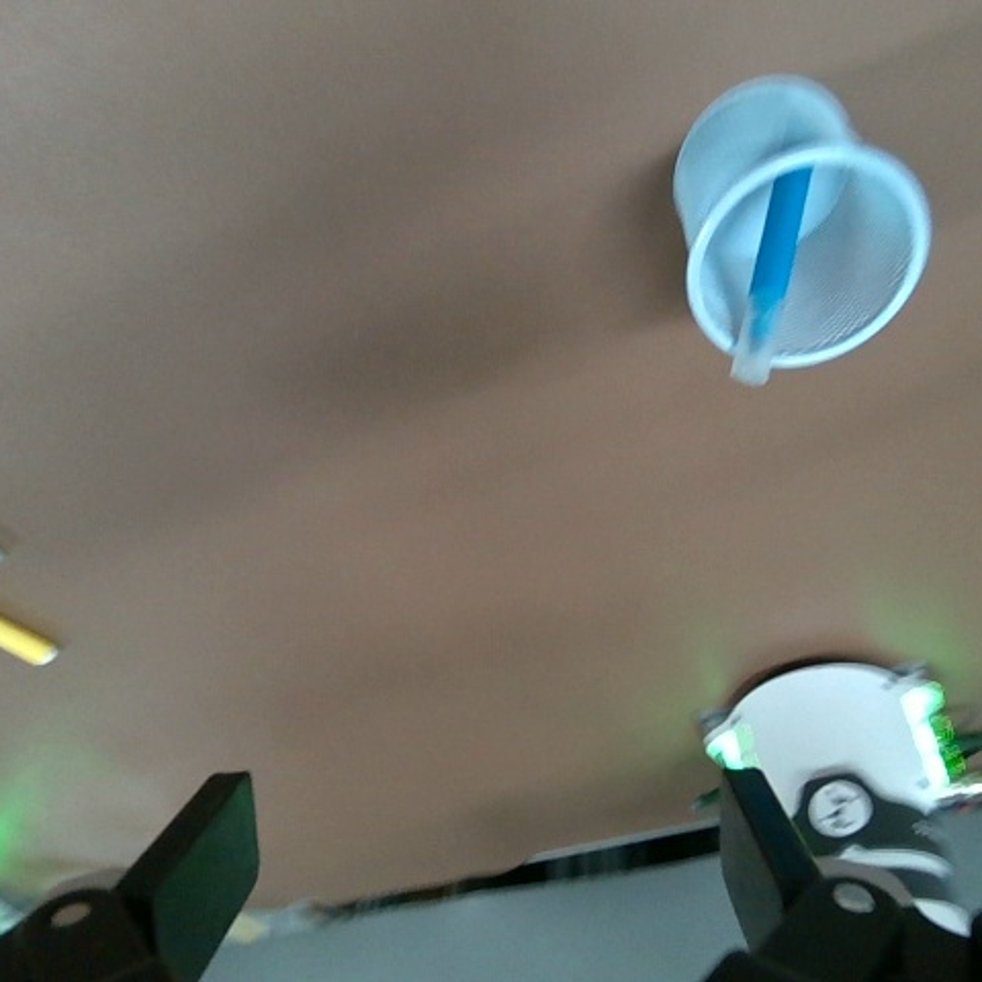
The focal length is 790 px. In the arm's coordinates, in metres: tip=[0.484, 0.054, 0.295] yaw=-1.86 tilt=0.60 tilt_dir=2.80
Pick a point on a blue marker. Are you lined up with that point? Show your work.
Blue marker: pixel (776, 250)
Going straight down, the gripper lands at: (530, 220)
Offset right in the picture ≈ 0.102 m
Offset up in the picture ≈ 0.015 m (as if seen from straight overhead; perspective puts the point's pixel below the landing spot)
Picture right, in the arm's axes = (cos(yaw), sin(yaw)) = (cos(-1.86), sin(-1.86)) = (-0.285, -0.958)
Picture up, in the arm's axes = (-sin(yaw), cos(yaw)) = (0.958, -0.285)
Move = offset right · picture right + offset up · picture up = 0.102 · (-0.285, -0.958) + 0.015 · (0.958, -0.285) = (-0.015, -0.102) m
Goal = tip + move = (0.484, 0.054) + (-0.015, -0.102) = (0.469, -0.048) m
Length of the move = √((-0.015)² + (-0.102)²) = 0.103 m
Lined up (within 0.02 m)? 0.103 ≥ 0.02, so no
